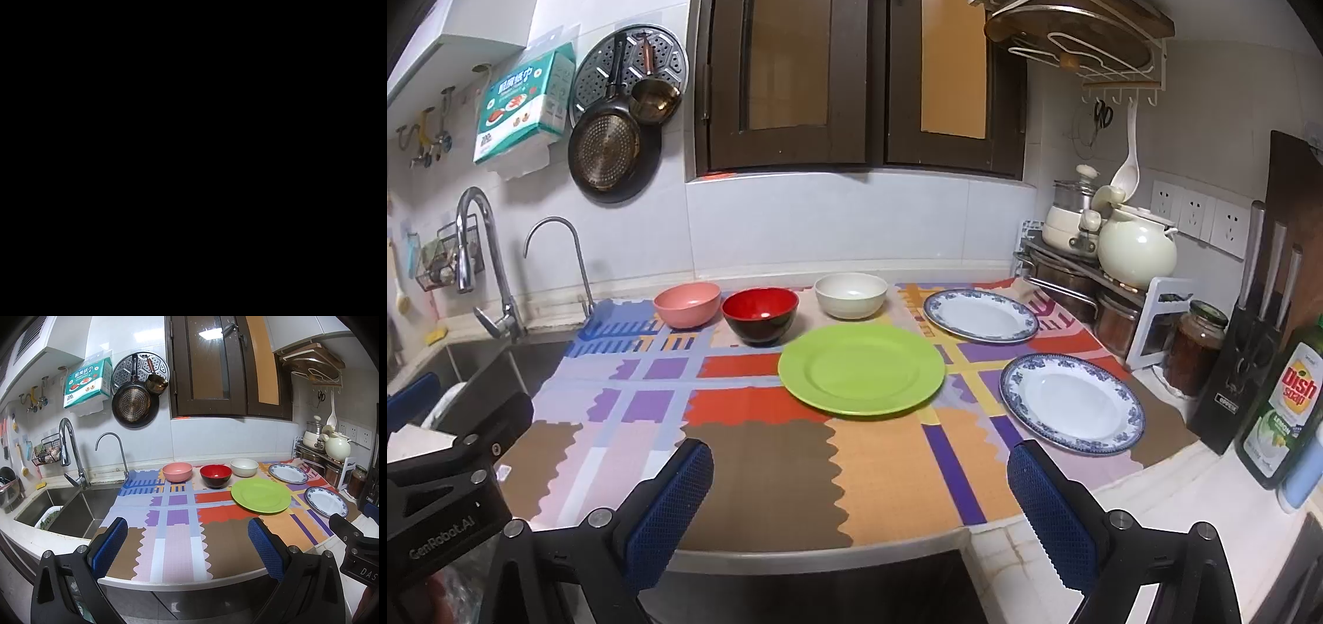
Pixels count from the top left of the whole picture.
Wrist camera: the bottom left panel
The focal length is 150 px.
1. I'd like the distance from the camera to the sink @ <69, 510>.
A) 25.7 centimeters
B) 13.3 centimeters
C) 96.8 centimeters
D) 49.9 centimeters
D)
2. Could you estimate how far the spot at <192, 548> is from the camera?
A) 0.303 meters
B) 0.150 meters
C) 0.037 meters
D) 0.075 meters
A)
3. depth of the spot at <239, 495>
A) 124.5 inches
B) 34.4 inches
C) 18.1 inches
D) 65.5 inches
C)
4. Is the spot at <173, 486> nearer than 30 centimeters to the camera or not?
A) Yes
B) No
B)
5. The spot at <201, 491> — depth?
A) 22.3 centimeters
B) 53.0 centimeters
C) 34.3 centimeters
B)
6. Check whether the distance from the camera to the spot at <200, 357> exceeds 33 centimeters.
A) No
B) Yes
B)
